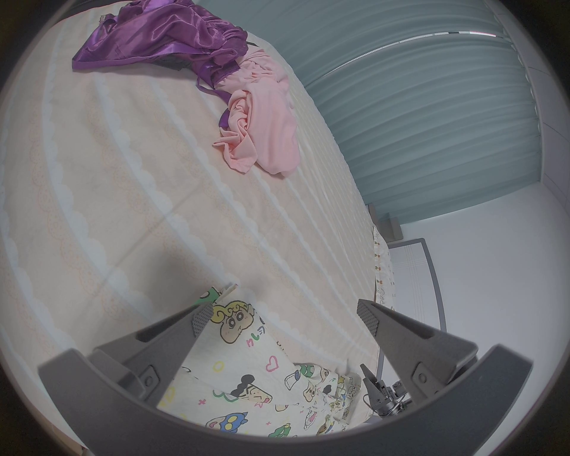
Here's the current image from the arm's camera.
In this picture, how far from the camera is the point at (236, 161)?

Around 20.8 cm.

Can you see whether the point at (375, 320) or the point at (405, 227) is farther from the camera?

The point at (405, 227).

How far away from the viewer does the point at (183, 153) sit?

Around 15.4 cm.

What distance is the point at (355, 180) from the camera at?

Around 139.1 cm.

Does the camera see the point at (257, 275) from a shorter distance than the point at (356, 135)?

Yes.

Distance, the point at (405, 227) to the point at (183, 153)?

Around 195.1 cm.

